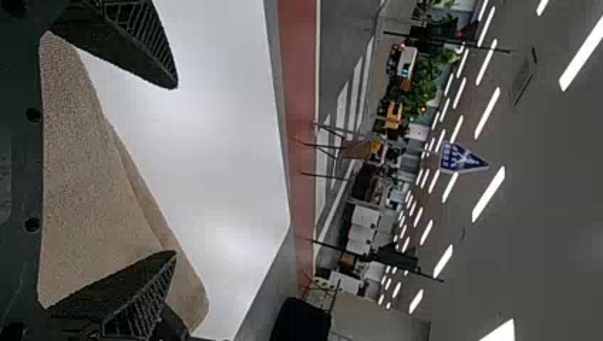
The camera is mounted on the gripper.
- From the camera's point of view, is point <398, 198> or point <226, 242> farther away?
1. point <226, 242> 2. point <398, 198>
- 2
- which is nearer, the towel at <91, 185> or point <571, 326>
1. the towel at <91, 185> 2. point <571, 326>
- 1
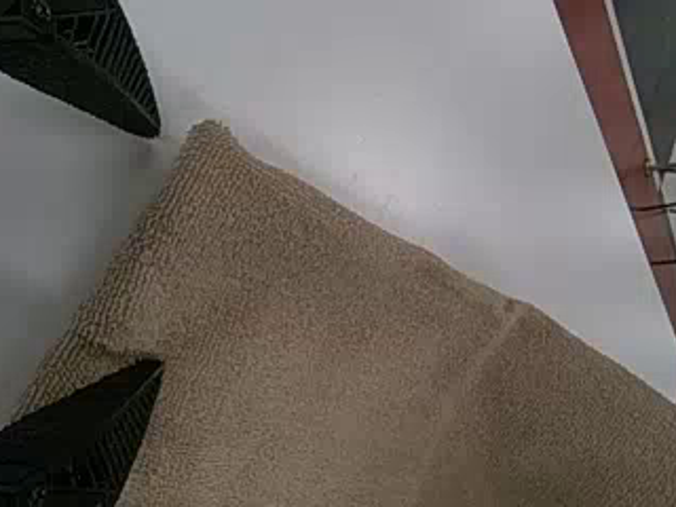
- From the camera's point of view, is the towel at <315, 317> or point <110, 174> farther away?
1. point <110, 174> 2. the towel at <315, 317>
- 2
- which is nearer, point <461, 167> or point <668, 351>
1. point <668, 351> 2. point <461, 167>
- 2
